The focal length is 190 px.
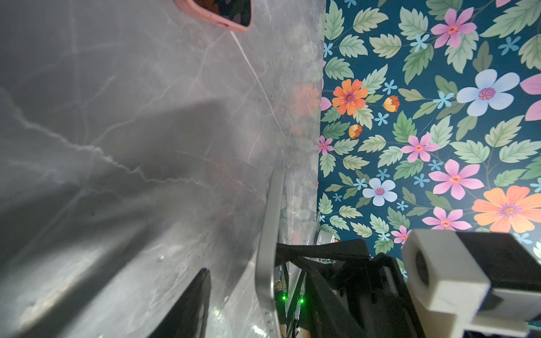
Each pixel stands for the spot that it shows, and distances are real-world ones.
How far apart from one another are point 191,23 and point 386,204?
0.657 m

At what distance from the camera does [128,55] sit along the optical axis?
0.083 metres

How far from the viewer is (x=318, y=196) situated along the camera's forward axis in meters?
0.675

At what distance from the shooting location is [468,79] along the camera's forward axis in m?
0.406

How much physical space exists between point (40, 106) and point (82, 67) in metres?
0.019

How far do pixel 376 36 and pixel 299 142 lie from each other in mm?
342

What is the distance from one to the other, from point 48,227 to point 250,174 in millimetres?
144

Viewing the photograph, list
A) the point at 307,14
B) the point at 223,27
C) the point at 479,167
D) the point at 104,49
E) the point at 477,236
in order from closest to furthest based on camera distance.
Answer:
the point at 104,49 < the point at 477,236 < the point at 223,27 < the point at 307,14 < the point at 479,167

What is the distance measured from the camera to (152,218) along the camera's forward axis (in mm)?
101

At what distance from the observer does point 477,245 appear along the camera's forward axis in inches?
3.83

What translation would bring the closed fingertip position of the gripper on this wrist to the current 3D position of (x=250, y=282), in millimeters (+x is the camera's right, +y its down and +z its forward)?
(-10, 71, 127)

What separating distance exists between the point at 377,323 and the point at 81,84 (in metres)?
0.222

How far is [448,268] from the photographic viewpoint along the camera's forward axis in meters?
0.093

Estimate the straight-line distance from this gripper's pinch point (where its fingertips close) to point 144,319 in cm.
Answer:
6.8

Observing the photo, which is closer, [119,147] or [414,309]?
[119,147]

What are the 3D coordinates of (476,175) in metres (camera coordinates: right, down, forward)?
(0.525, 0.010, 0.456)

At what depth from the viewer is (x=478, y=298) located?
0.290 ft

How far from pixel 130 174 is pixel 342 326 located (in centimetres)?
10.9

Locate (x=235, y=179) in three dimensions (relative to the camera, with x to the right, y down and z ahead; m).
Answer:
(-0.022, 0.007, 0.169)

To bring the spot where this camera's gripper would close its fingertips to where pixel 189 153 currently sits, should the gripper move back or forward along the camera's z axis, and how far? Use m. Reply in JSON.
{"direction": "forward", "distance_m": 0.025}

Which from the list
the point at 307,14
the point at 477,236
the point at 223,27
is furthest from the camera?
the point at 307,14

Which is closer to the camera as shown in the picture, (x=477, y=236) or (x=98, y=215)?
(x=98, y=215)

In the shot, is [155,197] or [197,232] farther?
[197,232]

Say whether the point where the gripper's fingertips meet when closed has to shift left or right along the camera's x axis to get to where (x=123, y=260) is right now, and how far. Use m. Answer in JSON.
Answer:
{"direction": "left", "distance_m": 0.064}

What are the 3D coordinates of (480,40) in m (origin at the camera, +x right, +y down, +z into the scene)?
(0.445, -0.246, 0.380)

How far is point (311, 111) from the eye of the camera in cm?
40.6

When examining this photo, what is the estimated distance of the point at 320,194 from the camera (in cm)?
66.7
